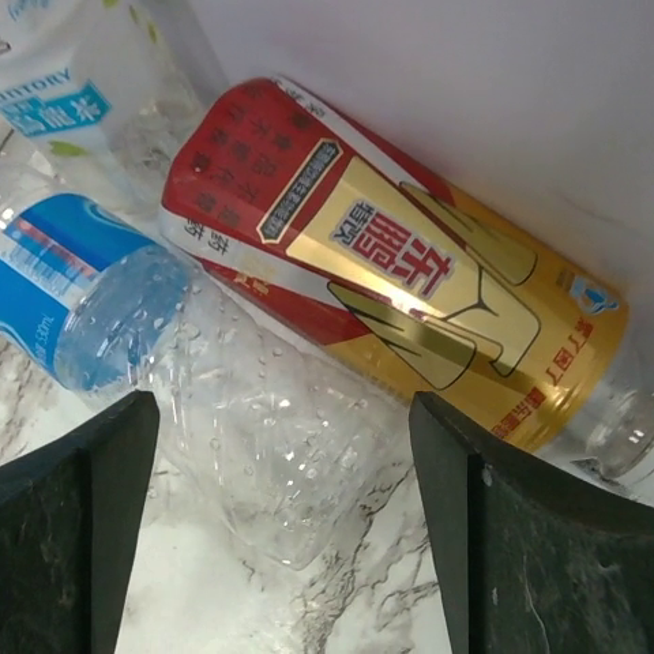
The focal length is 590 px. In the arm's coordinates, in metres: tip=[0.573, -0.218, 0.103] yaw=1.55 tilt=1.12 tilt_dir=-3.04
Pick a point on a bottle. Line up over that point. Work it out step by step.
Bottle: pixel (279, 428)
Spot straight below the gripper: (338, 424)
Offset right in the image ≈ -0.023 m
Offset up in the image ≈ 0.000 m
Image right, in the arm's axes = (cos(yaw), sin(yaw)) = (cos(1.55), sin(1.55)) = (0.021, 1.000)
Image up, in the arm's axes = (-sin(yaw), cos(yaw)) = (-1.000, 0.021)
Move = offset right · image right + offset up · image up = -0.023 · (0.021, 1.000) + 0.000 · (-1.000, 0.021) = (0.000, -0.023) m
Target = tip + move = (0.573, -0.218) + (0.000, -0.023) = (0.573, -0.241) m
Length of the move = √(0.000² + (-0.023)²) = 0.023 m
Lined up already (within 0.02 m)? 0.023 ≥ 0.02, so no
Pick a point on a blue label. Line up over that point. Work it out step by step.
Blue label: pixel (40, 116)
Spot straight below the gripper: (338, 424)
Offset right in the image ≈ -0.075 m
Offset up in the image ≈ 0.090 m
Image right, in the arm's axes = (cos(yaw), sin(yaw)) = (cos(1.55), sin(1.55)) = (0.021, 1.000)
Image up, in the arm's axes = (-sin(yaw), cos(yaw)) = (-1.000, 0.021)
Move = offset right · image right + offset up · image up = -0.075 · (0.021, 1.000) + 0.090 · (-1.000, 0.021) = (-0.092, -0.073) m
Target = tip + move = (0.573, -0.218) + (-0.092, -0.073) = (0.481, -0.291) m
Length of the move = √((-0.092)² + (-0.073)²) = 0.117 m
Lined up already (within 0.02 m)? 0.117 ≥ 0.02, so no
